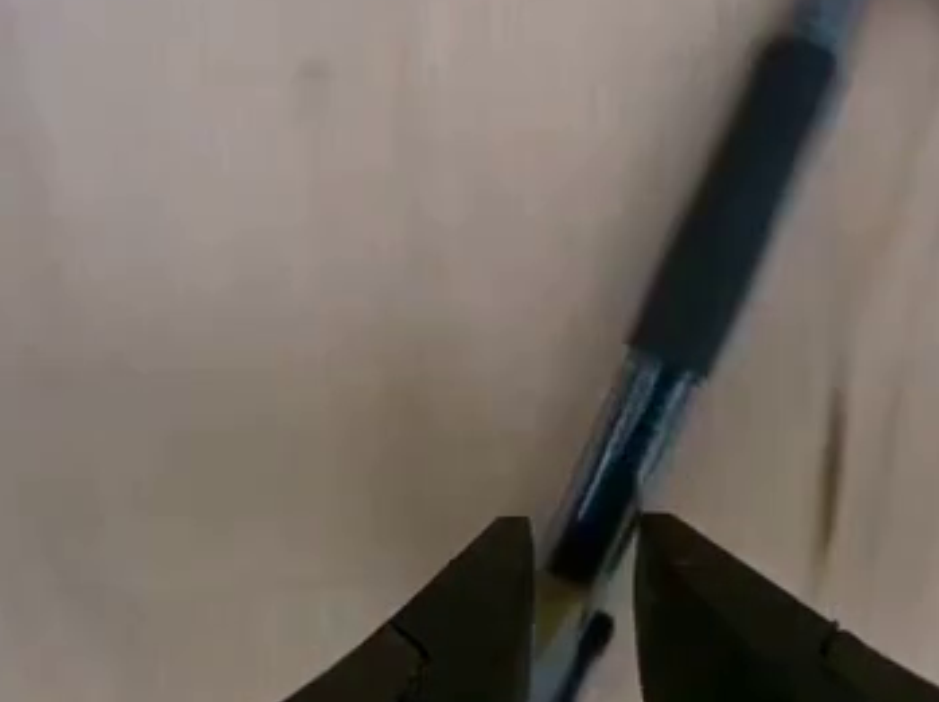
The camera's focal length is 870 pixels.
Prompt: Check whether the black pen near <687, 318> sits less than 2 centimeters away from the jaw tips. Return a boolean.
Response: False

